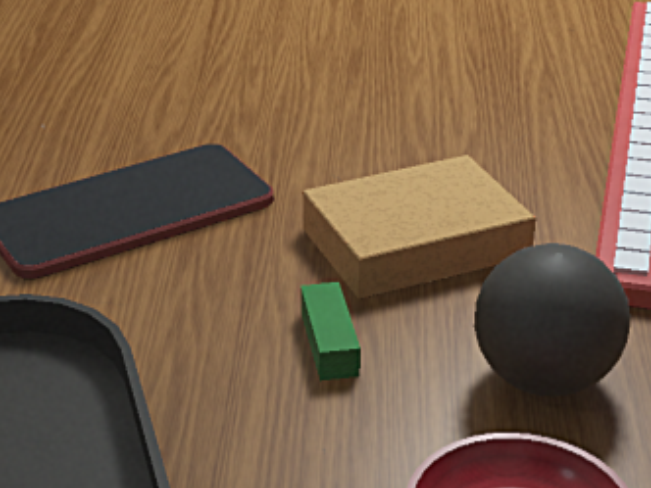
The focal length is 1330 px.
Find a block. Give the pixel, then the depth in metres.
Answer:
(330, 332), 0.605 metres

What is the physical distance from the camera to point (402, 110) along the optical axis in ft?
2.721

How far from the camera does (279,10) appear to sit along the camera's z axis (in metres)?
0.965

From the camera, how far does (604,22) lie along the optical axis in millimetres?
943

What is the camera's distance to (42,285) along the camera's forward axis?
666 mm

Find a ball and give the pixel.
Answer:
(551,320)

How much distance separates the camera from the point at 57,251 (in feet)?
2.221

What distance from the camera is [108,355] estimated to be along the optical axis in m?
0.608

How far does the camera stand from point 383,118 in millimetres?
820

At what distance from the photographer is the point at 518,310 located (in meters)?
0.556
